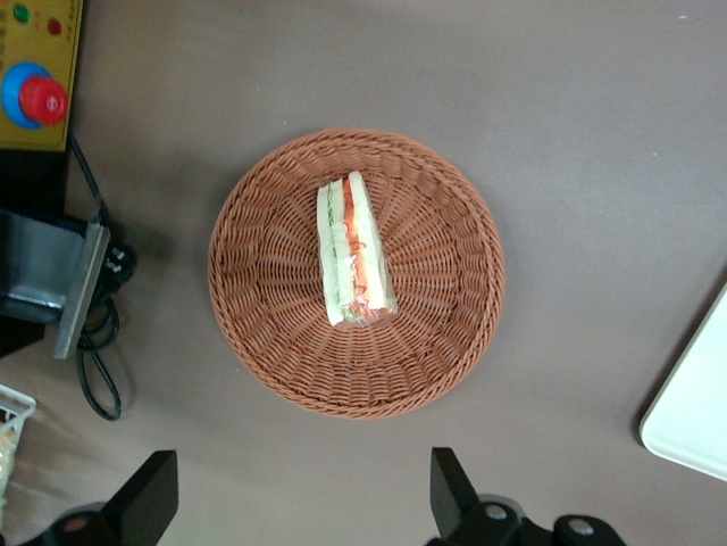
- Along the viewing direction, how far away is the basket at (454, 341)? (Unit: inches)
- It's 18.0 inches away.
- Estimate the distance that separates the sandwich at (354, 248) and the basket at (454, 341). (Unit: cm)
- Best guess: 15.7 centimeters.
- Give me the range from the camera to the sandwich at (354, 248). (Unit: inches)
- 14.9 inches, roughly.
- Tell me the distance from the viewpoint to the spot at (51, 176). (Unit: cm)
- The camera is 46.8 centimeters from the spot at (51, 176).
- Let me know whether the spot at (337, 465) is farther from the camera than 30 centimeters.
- Yes
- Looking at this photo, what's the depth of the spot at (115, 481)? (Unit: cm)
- About 58.8 centimeters.
